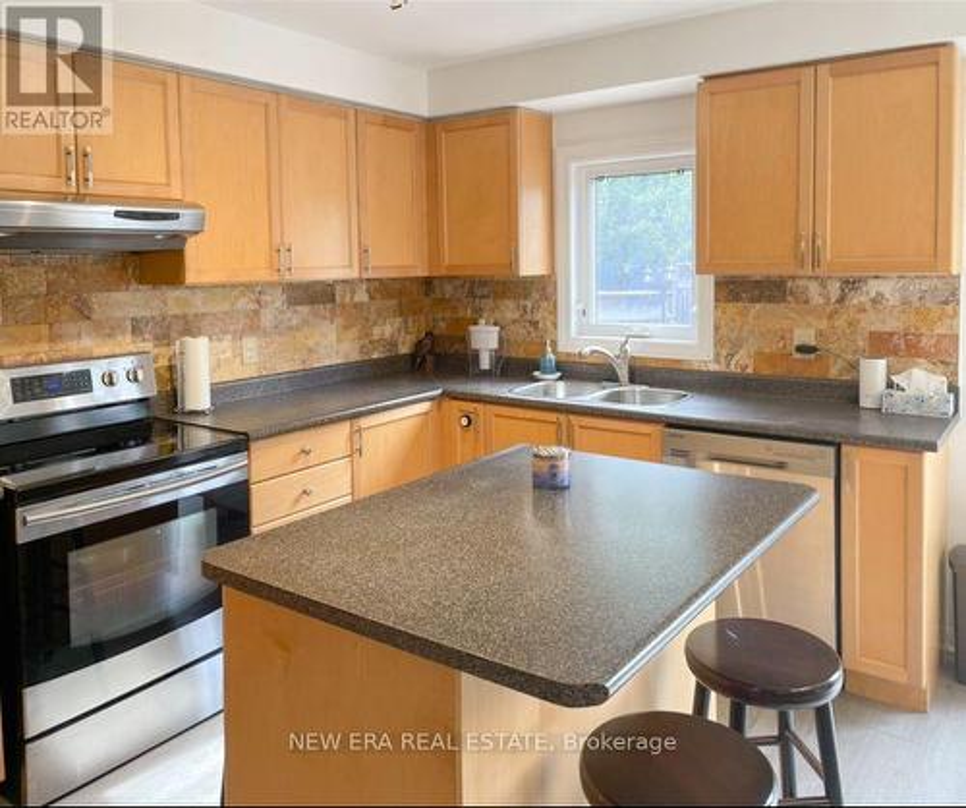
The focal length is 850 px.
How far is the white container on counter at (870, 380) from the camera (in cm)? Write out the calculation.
Edge pixels: (873, 357), (872, 409)
True size ≈ 18.5 cm
Size in pixels = √((873 - 872)² + (409 - 357)²) = 52 px
Depth = focal length · true size / size in pixels = 850 · 18.5 / 52 = 302.4 cm
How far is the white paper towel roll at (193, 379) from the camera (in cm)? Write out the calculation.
Edge pixels: (192, 336), (194, 413)
True size ≈ 28.4 cm
Size in pixels = √((194 - 192)² + (413 - 336)²) = 77 px
Depth = focal length · true size / size in pixels = 850 · 28.4 / 77 = 313.5 cm
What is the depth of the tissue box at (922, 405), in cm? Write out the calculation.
Edge pixels: (881, 402), (954, 405)
True size ≈ 25.2 cm
Size in pixels = √((954 - 881)² + (405 - 402)²) = 73 px
Depth = focal length · true size / size in pixels = 850 · 25.2 / 73 = 293.4 cm
